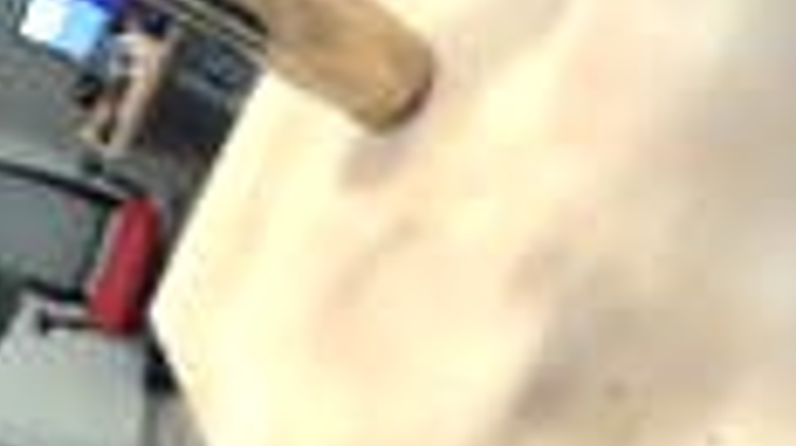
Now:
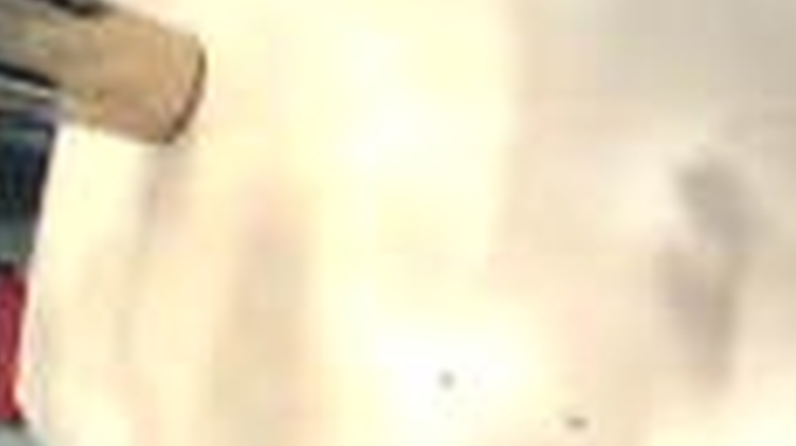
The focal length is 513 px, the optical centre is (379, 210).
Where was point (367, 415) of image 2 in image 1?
[522, 395]
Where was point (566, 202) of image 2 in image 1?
[729, 267]
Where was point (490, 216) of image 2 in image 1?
[667, 263]
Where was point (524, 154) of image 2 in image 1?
[706, 222]
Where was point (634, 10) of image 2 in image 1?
out of view
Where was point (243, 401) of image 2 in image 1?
[406, 362]
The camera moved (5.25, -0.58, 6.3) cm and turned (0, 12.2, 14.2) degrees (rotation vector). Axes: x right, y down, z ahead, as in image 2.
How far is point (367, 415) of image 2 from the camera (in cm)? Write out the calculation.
Same point in image 1: (522, 395)
Lens distortion: too large to triangulate
Depth by eye ≈ 23.7 cm
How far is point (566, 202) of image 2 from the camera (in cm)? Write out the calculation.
Same point in image 1: (729, 267)
Lens distortion: too large to triangulate
Depth by eye ≈ 19.5 cm
